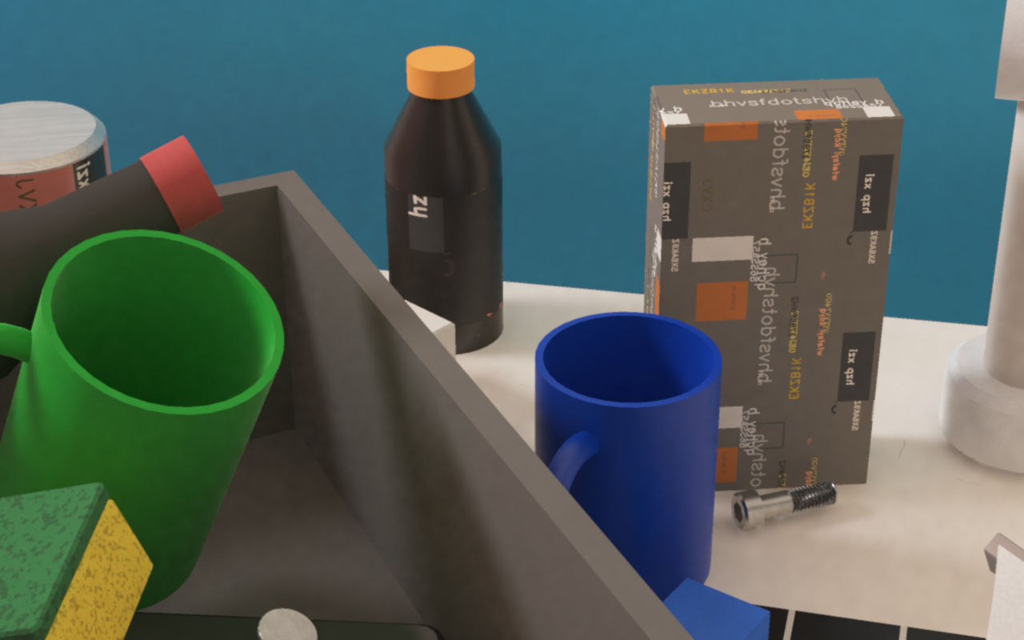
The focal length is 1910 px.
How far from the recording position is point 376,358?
697mm

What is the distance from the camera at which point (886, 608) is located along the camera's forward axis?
28.48 inches

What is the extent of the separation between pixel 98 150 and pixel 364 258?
0.184m

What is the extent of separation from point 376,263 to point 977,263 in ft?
1.146

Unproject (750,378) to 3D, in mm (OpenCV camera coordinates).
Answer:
(95, 23, 764)

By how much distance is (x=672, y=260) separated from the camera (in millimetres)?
735

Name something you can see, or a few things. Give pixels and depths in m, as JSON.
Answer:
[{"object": "bolt", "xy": [779, 503], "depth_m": 0.765}, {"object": "bottle", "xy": [446, 198], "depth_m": 0.848}]

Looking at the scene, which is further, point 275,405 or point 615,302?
point 615,302

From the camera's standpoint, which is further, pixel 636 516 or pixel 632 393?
pixel 632 393

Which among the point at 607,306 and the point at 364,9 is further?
the point at 364,9

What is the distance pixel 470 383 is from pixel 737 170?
5.89 inches

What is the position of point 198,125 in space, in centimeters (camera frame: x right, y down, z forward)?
(-18.4, -11.4, 112.0)

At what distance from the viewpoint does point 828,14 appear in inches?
39.77

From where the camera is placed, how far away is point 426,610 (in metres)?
0.707

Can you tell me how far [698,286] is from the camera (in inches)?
29.19

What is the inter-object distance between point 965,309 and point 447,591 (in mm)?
498

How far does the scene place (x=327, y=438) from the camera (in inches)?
30.83

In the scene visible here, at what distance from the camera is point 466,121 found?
2.770 feet
